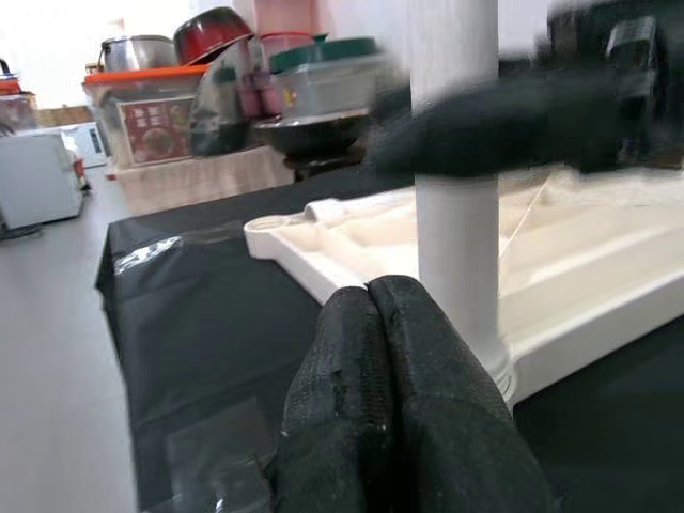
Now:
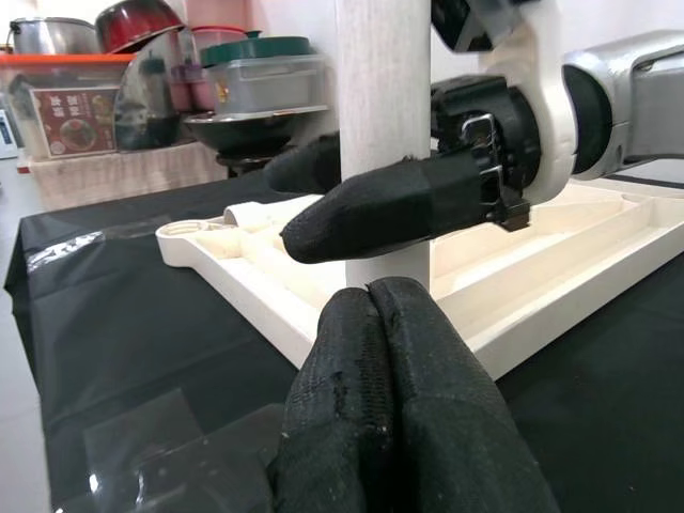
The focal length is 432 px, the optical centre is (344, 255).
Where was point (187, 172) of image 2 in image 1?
[256, 176]
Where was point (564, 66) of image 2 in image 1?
out of view
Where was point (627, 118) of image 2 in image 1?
out of view
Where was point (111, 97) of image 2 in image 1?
[187, 107]
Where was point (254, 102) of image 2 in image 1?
[321, 105]
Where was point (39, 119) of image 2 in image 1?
[124, 130]
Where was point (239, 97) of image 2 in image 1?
[307, 101]
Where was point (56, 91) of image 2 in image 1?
[139, 103]
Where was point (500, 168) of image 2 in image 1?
moved
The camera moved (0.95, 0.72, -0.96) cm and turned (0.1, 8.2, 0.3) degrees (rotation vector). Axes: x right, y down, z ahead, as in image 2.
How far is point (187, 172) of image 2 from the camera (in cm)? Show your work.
In image 1: (256, 176)
Lens distortion: small
Without the rotation = (256, 176) rotated by (-0.1, -8.2, -0.3) degrees = (189, 174)
Shift in x = 189 − 187 = 2 px, too small to triangulate
Estimated depth ≈ 121.2 cm
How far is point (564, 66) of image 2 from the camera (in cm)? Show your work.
In image 1: out of view, so can't triangulate
Estimated depth ≈ 18.0 cm
